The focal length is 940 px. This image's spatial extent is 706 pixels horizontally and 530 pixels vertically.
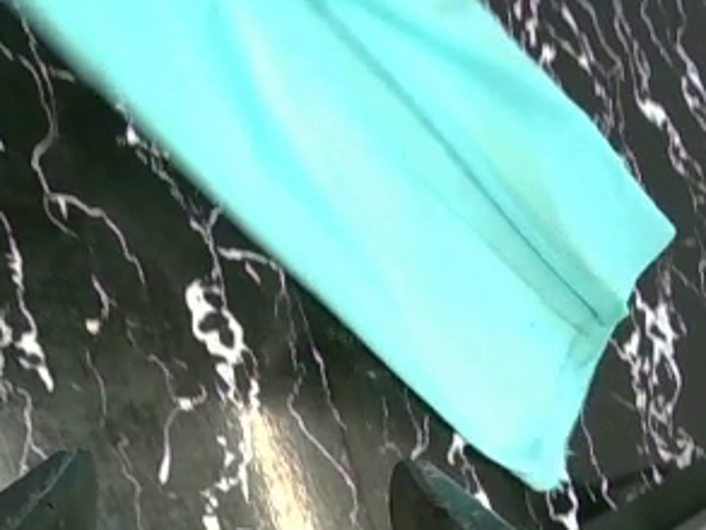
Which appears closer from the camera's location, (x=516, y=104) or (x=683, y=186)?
(x=516, y=104)

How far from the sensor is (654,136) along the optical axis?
68.9 centimetres

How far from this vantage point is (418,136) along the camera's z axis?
553mm

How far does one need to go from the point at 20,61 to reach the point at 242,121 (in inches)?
4.38

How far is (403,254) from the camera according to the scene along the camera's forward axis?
0.519m

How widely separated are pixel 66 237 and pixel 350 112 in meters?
0.177

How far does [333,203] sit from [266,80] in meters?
0.072

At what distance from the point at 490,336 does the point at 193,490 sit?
0.681 ft

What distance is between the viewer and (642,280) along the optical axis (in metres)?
0.649

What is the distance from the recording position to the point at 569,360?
0.590 m

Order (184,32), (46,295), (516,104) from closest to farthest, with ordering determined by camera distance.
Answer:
(46,295), (184,32), (516,104)

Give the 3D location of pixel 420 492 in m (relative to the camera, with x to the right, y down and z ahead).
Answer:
(0.009, 0.031, 0.127)

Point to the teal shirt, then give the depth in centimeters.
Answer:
(275, 51), 50.2 centimeters

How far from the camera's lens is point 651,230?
653mm

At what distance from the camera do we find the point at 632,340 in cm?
63.0

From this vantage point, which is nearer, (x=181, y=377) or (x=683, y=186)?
(x=181, y=377)

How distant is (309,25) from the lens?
522mm

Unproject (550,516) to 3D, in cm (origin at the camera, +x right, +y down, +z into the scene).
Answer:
(11.6, 14.9, 55.7)
